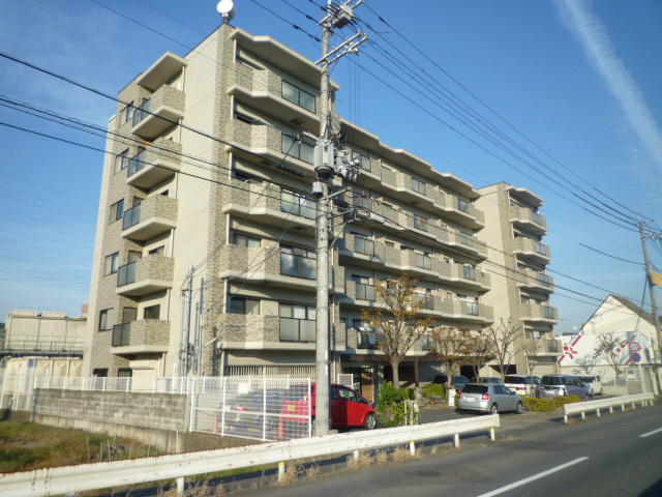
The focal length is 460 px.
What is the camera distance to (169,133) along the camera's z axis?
24625mm

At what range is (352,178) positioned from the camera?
13867 millimetres

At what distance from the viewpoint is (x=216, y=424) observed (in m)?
13.4

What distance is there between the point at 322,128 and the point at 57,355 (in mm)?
29970

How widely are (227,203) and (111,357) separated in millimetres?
10128

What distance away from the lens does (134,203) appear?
25125mm

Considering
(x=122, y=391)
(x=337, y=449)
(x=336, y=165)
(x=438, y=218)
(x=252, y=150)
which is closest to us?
(x=337, y=449)

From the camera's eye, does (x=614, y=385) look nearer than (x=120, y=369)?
No

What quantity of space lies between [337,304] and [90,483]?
1847cm

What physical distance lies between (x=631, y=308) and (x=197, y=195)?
5636cm

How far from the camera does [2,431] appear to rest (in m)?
19.3

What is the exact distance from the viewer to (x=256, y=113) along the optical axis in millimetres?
23359

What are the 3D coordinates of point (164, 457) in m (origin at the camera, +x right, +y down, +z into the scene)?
(-2.35, 2.95, 6.55)

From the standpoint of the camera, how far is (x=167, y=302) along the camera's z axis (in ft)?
71.7

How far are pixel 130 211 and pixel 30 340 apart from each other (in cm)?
1682

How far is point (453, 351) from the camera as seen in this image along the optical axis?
95.9ft

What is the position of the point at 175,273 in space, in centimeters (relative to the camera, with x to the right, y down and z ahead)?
(-735, 120, 2186)

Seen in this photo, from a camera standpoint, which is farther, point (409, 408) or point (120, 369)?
point (120, 369)

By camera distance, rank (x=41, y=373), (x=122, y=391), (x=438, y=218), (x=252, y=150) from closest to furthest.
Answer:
(x=122, y=391) < (x=252, y=150) < (x=41, y=373) < (x=438, y=218)

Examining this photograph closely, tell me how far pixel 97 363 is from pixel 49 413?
3089mm

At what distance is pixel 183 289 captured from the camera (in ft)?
67.3

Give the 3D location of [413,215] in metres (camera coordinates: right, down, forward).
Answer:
(5.81, -2.30, 32.72)

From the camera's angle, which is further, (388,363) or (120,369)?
(388,363)
